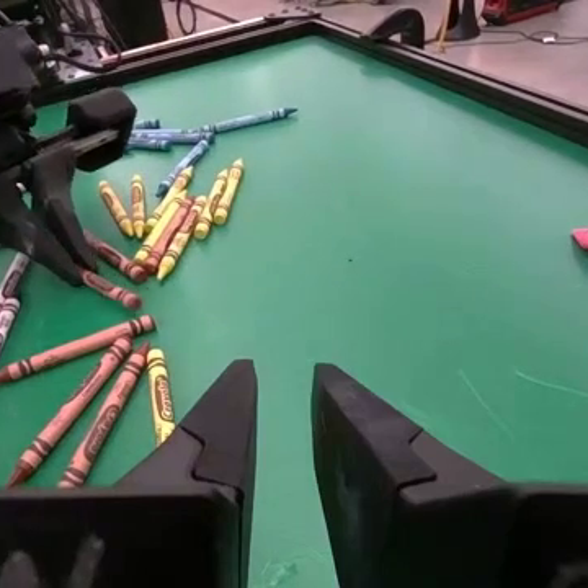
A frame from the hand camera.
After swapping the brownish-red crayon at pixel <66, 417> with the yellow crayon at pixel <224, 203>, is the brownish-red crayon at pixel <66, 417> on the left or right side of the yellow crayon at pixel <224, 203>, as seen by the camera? Right.
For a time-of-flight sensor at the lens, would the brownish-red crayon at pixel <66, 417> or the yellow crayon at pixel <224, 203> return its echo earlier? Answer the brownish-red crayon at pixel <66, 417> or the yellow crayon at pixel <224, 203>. The brownish-red crayon.
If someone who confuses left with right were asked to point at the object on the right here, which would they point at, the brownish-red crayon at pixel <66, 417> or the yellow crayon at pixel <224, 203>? The brownish-red crayon.
